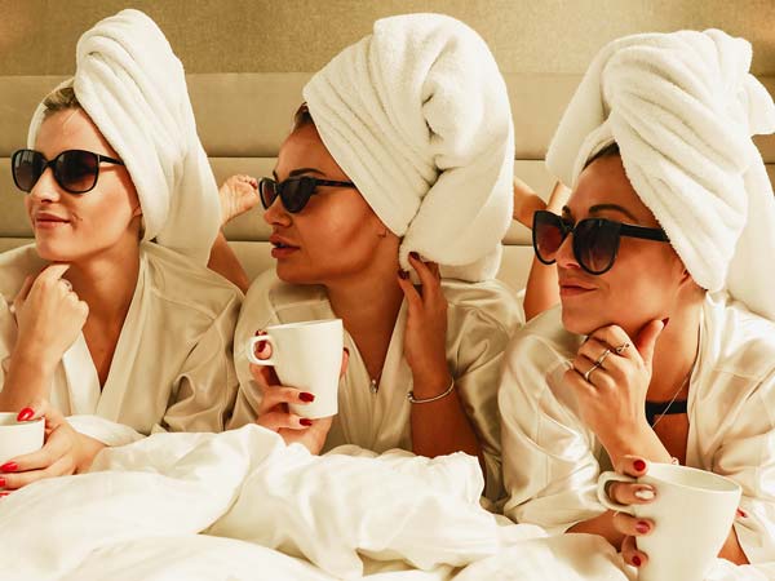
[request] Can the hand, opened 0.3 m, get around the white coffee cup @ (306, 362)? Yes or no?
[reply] yes
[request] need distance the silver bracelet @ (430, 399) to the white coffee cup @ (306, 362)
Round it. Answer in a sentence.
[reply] That's roughly 0.2 m.
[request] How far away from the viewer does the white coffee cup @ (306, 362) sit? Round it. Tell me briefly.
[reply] Maybe 1.3 m.
